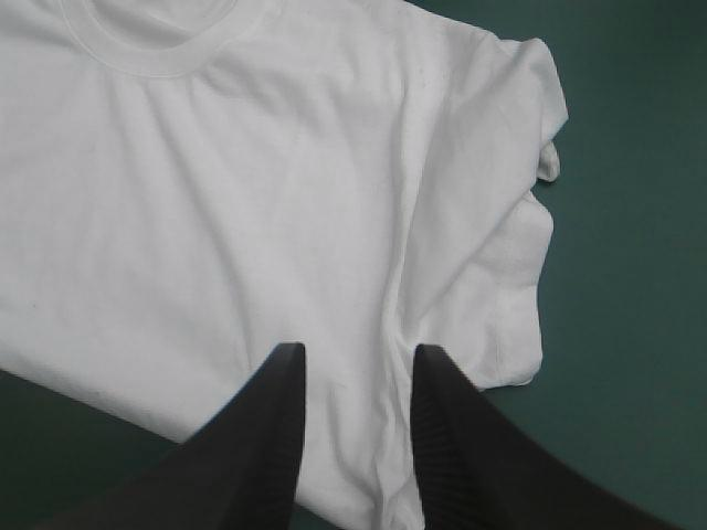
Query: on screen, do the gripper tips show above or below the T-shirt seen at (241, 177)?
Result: below
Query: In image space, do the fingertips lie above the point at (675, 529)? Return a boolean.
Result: true
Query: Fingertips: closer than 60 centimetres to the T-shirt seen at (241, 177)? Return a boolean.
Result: true
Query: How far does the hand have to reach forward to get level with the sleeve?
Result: around 19.5 centimetres
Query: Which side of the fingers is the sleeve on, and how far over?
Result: right: 7.2 centimetres
